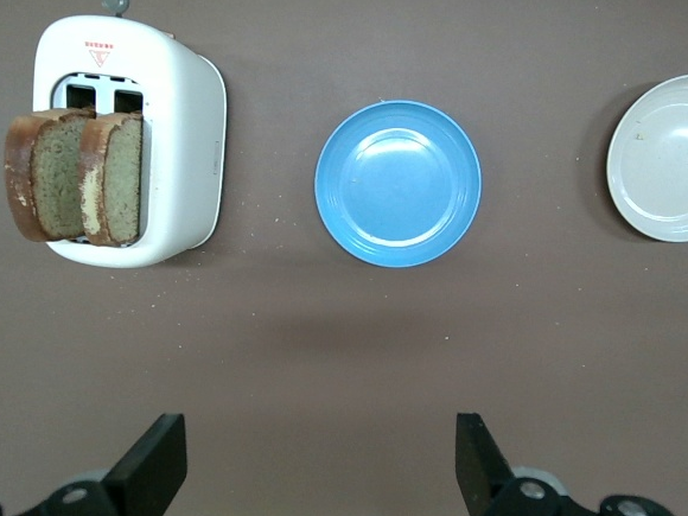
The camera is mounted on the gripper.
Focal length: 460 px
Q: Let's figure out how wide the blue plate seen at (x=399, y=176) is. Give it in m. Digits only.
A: 0.197
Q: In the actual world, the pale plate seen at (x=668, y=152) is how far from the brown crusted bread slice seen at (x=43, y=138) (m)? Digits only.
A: 0.657
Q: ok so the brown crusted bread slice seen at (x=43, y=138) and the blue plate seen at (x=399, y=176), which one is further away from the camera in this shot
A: blue plate
